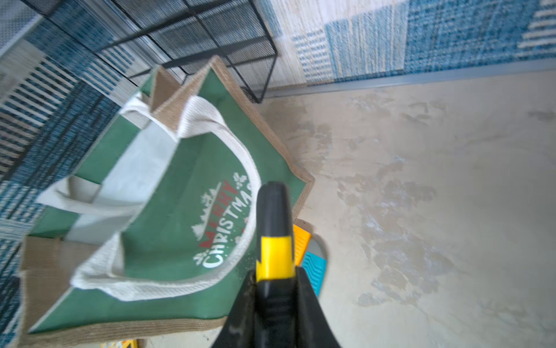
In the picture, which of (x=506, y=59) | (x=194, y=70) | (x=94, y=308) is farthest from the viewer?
(x=194, y=70)

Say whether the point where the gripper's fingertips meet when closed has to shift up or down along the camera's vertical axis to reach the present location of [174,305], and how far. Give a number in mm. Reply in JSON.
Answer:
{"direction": "down", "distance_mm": 85}

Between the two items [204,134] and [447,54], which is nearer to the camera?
[204,134]

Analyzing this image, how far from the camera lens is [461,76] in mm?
315

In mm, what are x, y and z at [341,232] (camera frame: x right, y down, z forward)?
(101, 84, 294)

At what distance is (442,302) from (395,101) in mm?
281

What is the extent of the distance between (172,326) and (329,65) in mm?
484

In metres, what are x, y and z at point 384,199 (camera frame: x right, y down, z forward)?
(0.161, 0.036, 0.287)

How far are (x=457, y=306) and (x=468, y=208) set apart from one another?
0.345ft

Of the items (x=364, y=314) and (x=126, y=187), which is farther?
(x=126, y=187)

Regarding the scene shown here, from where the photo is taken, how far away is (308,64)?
43.7cm

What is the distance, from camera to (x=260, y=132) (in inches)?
9.94

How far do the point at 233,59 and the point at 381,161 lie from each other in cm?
39.6

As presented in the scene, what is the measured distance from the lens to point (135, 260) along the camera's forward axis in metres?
0.154

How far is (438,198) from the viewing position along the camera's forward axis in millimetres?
258

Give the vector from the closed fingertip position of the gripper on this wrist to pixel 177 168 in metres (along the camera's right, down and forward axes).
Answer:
(-0.083, -0.053, 0.070)

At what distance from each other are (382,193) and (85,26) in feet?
2.437

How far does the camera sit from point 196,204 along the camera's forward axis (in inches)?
7.83

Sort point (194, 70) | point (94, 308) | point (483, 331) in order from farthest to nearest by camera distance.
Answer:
1. point (194, 70)
2. point (483, 331)
3. point (94, 308)

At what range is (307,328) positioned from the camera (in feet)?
0.206

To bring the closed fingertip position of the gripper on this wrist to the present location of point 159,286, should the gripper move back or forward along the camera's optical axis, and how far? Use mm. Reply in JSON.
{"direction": "forward", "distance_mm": 64}

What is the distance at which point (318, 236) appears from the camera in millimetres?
307

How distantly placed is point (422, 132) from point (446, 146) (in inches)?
1.50

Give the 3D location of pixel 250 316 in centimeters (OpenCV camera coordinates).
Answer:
(-0.9, 4.9, 7.1)

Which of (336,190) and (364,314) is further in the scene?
(336,190)

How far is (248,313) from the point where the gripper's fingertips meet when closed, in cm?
2.8

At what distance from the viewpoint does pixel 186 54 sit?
52.1 centimetres
